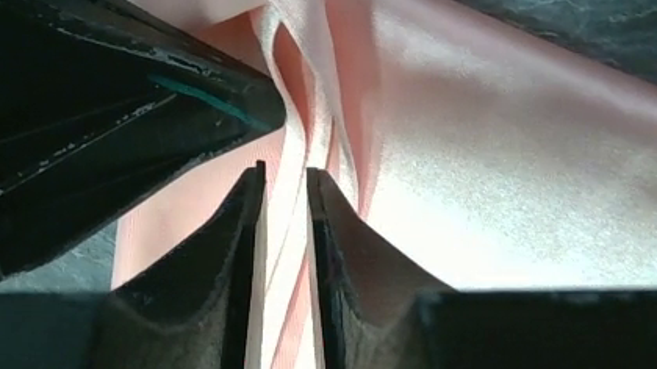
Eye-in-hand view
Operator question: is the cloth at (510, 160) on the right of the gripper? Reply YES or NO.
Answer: YES
